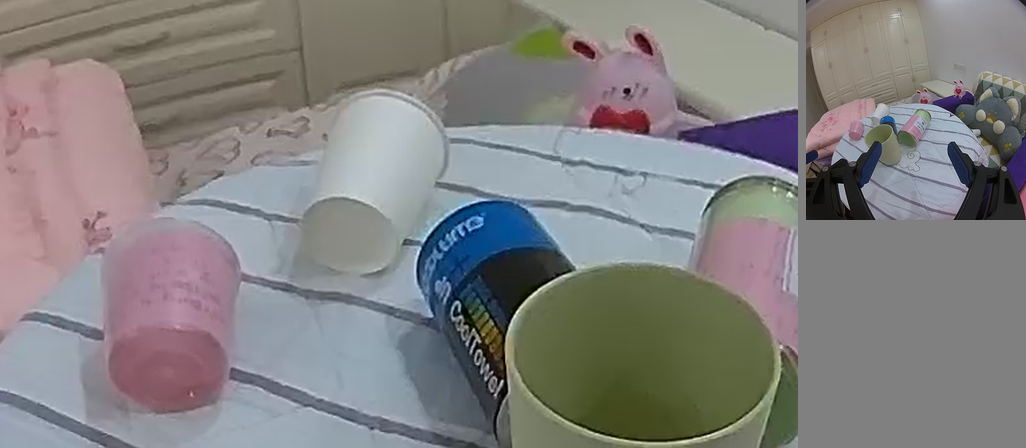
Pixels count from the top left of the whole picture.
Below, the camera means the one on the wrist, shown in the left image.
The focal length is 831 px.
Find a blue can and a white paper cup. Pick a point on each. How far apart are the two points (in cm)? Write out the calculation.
Blue can: at (481, 290), depth ≈ 33.2 cm
White paper cup: at (374, 182), depth ≈ 41.0 cm
Offset across the image ≈ 8.0 cm
Depth offset = 41.0 − 33.2 = 7.8 cm
Total distance = √(offset across the image² + depth offset²) = √(8.0² + 7.8²) = 11.2 cm
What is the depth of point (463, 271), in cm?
34.4
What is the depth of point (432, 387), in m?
0.362
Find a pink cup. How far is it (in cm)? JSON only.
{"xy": [173, 316], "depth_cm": 32.8}
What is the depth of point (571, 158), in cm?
53.2
